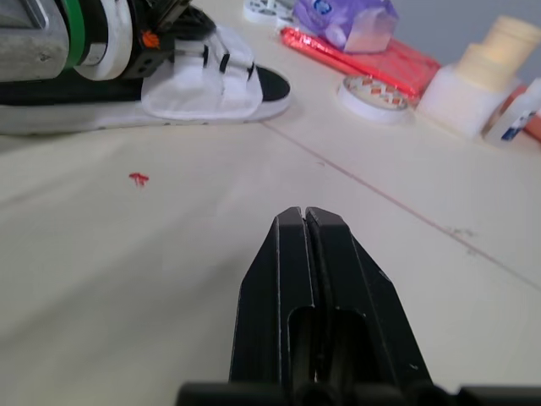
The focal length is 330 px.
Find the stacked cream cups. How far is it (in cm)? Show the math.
Position in the image: (482, 72)
Edge pixels: (484, 40), (520, 66)
Size in the image = √((520 - 484)² + (66 - 40)²) = 44 px
True size ≈ 5.3 cm
Distance = focal length × true size / size in the image = 330 × 5.3 / 44 = 39.8 cm
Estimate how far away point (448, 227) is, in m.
0.28
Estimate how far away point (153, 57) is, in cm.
20.7
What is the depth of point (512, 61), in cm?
39.7
